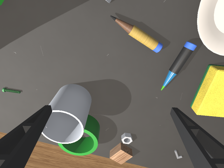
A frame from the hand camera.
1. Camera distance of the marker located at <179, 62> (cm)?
About 25.6 centimetres.
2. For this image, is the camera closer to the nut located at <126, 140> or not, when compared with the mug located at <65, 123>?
Nope.
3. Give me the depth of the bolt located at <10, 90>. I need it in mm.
About 308 millimetres.
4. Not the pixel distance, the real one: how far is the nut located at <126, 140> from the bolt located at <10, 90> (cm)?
About 30.4 centimetres.
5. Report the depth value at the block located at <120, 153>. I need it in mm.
About 374 millimetres.
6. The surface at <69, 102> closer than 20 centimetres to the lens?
Nope.
